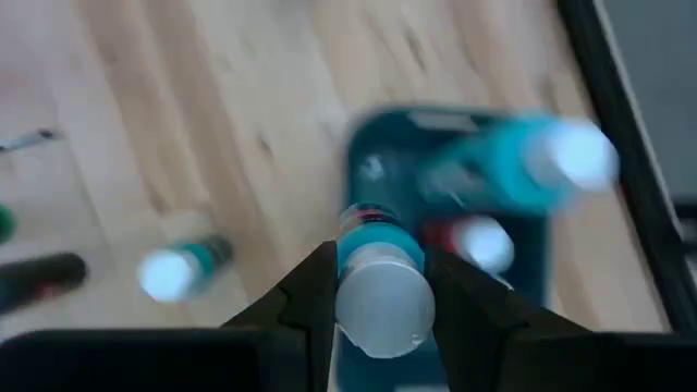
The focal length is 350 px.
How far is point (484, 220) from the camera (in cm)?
22.1
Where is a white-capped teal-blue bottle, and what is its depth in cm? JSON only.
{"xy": [518, 168], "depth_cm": 17.3}
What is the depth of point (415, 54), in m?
0.32
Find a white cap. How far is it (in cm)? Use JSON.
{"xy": [482, 243], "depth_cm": 21.1}
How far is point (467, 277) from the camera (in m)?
0.08
